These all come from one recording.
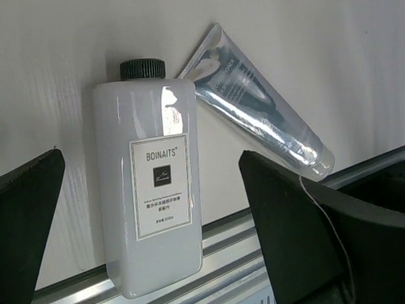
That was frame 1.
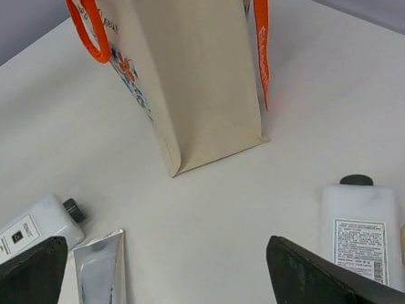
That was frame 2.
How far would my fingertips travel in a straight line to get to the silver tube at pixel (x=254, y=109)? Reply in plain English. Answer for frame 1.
About 188 millimetres.
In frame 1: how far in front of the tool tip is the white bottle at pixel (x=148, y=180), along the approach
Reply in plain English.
Around 31 millimetres to go.
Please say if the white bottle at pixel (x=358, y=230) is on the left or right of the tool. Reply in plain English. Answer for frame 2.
Looks like right.
